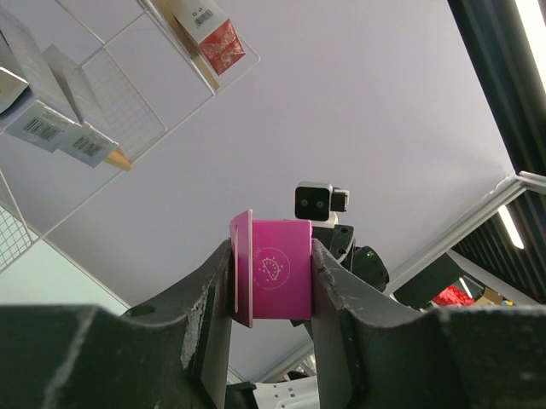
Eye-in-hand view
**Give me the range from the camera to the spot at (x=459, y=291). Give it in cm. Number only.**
399.8

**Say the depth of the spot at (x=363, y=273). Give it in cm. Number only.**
41.3

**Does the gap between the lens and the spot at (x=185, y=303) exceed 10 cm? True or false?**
False.

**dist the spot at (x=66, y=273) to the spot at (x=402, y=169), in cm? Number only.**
73.7

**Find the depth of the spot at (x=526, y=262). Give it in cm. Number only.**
338.2

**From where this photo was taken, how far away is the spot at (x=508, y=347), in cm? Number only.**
3.1

